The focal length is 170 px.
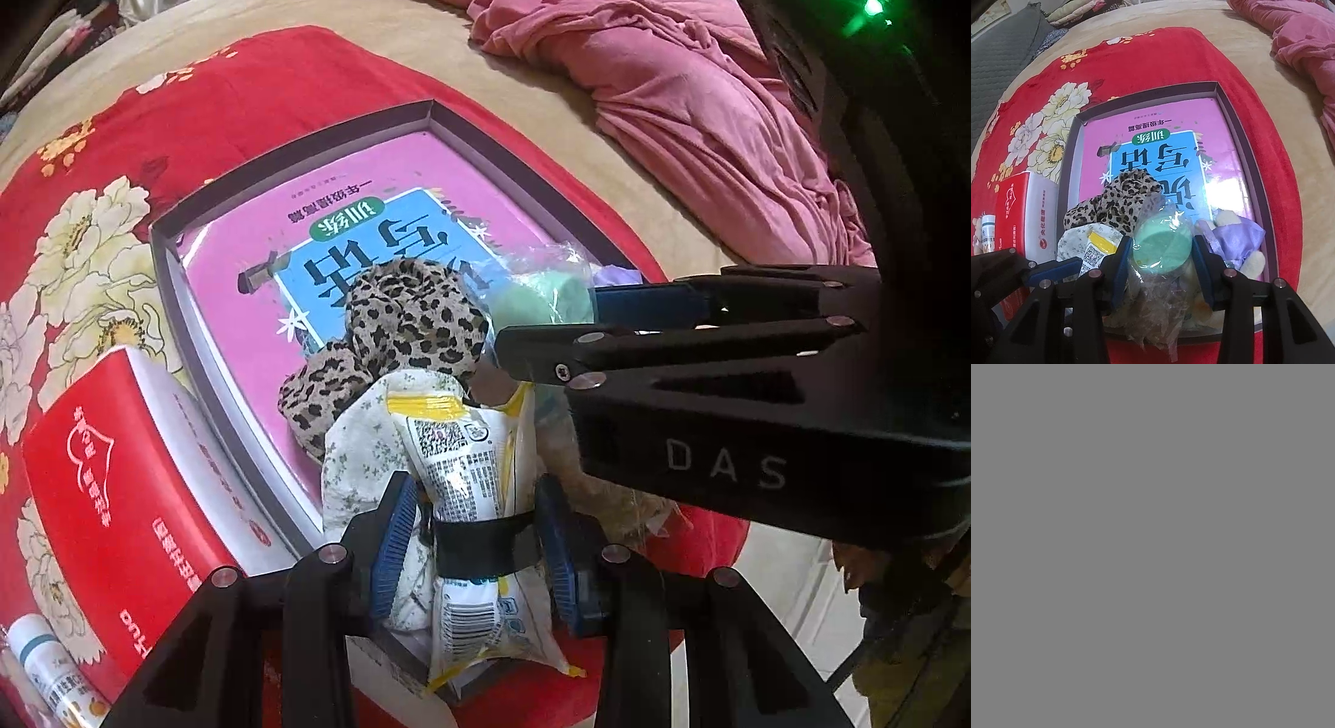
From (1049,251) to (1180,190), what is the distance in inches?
6.44

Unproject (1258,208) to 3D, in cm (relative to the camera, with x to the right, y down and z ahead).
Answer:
(10.6, 2.5, 14.8)

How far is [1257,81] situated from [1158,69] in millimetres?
197

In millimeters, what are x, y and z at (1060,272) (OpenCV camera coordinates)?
(-80, 74, 115)

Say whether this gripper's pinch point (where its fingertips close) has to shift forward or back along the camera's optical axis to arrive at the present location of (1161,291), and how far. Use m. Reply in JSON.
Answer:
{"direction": "back", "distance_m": 0.019}

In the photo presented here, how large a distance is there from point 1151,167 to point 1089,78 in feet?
1.002

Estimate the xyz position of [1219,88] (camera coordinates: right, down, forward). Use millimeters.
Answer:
(90, -134, 202)

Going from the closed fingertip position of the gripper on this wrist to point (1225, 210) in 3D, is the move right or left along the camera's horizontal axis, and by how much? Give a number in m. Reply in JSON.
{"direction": "right", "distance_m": 0.053}

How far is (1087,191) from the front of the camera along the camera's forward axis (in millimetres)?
217

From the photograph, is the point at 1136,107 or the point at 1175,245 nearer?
the point at 1175,245

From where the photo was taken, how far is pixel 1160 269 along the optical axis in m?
0.098

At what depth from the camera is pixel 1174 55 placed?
11.90 inches

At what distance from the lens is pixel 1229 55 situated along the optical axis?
0.294 m

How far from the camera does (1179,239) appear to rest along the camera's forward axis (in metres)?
0.104

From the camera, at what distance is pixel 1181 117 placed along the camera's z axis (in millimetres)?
223

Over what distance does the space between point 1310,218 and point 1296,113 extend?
0.182 metres

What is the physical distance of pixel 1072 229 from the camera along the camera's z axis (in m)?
0.141

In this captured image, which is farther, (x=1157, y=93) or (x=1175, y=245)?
(x=1157, y=93)

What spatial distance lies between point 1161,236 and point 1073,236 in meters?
0.084

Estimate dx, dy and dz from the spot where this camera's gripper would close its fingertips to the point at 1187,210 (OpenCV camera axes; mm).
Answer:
(26, -17, 50)

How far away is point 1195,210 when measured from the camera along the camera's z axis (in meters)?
0.174

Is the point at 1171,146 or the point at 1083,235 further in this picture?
the point at 1171,146

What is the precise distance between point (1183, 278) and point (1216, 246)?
0.034m

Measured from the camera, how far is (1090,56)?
1.263 ft

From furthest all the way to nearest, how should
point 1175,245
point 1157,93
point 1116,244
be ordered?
1. point 1157,93
2. point 1116,244
3. point 1175,245

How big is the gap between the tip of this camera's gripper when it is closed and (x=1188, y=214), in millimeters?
58

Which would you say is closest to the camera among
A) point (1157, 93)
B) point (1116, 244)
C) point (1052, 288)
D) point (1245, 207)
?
point (1052, 288)
